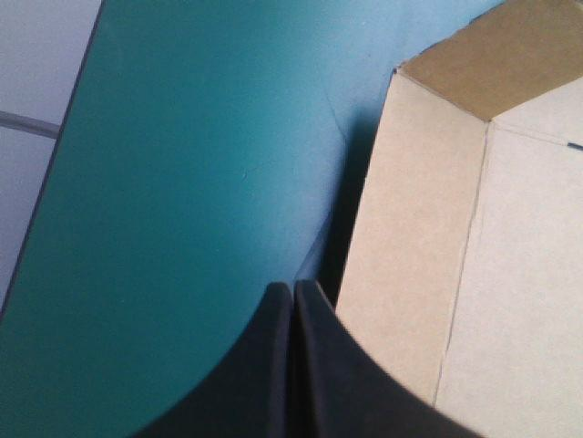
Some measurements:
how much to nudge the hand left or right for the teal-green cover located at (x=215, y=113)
Left by 5 cm
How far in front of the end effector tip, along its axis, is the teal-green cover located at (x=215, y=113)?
19 cm
